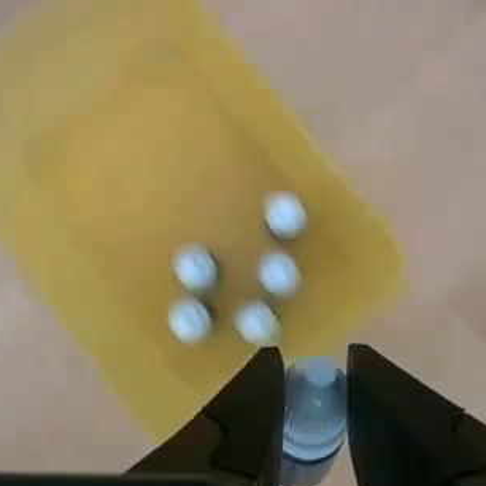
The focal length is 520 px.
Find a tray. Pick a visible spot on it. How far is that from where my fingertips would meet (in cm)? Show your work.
Where the fingertips would meet: pixel (296, 368), depth ≈ 11.0 cm
Tray: pixel (110, 162), depth ≈ 27.9 cm
Ahead = object depth - fingertip depth = 27.9 - 11.0 = 16.9 cm
Right of the fingertips ≈ -8.5 cm
Down from the fingertips ≈ -8.2 cm
Distance = √(ahead² + right² + down²) = √(16.9² + (-8.5)² + (-8.2)²) = 20.6 cm
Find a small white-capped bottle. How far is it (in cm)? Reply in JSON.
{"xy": [312, 415], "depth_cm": 9.5}
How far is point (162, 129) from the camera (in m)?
0.28
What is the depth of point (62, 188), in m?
0.28
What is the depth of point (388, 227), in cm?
27.0
